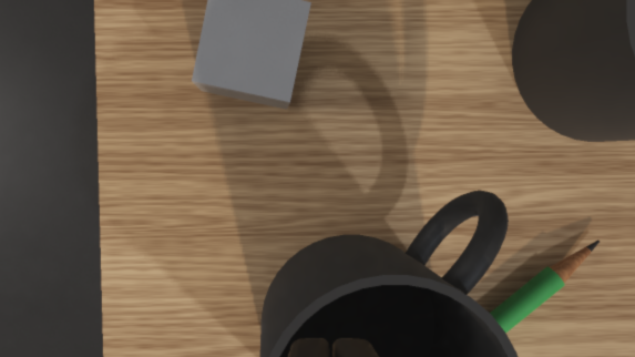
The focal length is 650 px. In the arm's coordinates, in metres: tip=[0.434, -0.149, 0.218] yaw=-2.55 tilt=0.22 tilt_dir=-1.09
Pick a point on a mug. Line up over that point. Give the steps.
Mug: pixel (399, 316)
Spot straight below the gripper: (294, 239)
Offset right in the picture ≈ 0.049 m
Offset up in the picture ≈ -0.034 m
Picture right, in the arm's axes = (cos(yaw), sin(yaw)) = (cos(-2.55), sin(-2.55)) = (-0.830, -0.558)
Picture up, in the arm's axes = (-sin(yaw), cos(yaw)) = (0.558, -0.830)
Move = offset right × picture right + offset up × picture up = 0.049 × (-0.830, -0.558) + (-0.034) × (0.558, -0.830) = (-0.060, 0.001) m
Goal = tip + move = (0.434, -0.149) + (-0.060, 0.001) = (0.374, -0.148) m
Distance to move = √((-0.060)² + 0.001²) = 0.060 m
Already lined up (within 0.02 m)? 0.060 ≥ 0.02, so no
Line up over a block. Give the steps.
Block: pixel (251, 49)
Spot straight below the gripper: (294, 239)
Offset right in the picture ≈ -0.019 m
Offset up in the picture ≈ 0.081 m
Picture right, in the arm's axes = (cos(yaw), sin(yaw)) = (cos(-2.55), sin(-2.55)) = (-0.830, -0.558)
Picture up, in the arm's axes = (-sin(yaw), cos(yaw)) = (0.558, -0.830)
Move = offset right × picture right + offset up × picture up = -0.019 × (-0.830, -0.558) + 0.081 × (0.558, -0.830) = (0.061, -0.057) m
Goal = tip + move = (0.434, -0.149) + (0.061, -0.057) = (0.495, -0.206) m
Distance to move = √(0.061² + (-0.057)²) = 0.083 m
Already lined up (within 0.02 m)? 0.083 ≥ 0.02, so no
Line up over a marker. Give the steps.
Marker: pixel (539, 289)
Spot straight below the gripper: (294, 239)
Offset right in the picture ≈ 0.111 m
Offset up in the picture ≈ -0.021 m
Picture right, in the arm's axes = (cos(yaw), sin(yaw)) = (cos(-2.55), sin(-2.55)) = (-0.830, -0.558)
Picture up, in the arm's axes = (-sin(yaw), cos(yaw)) = (0.558, -0.830)
Move = offset right × picture right + offset up × picture up = 0.111 × (-0.830, -0.558) + (-0.021) × (0.558, -0.830) = (-0.104, -0.045) m
Goal = tip + move = (0.434, -0.149) + (-0.104, -0.045) = (0.330, -0.194) m
Distance to move = √((-0.104)² + (-0.045)²) = 0.113 m
Already lined up (within 0.02 m)? 0.113 ≥ 0.02, so no
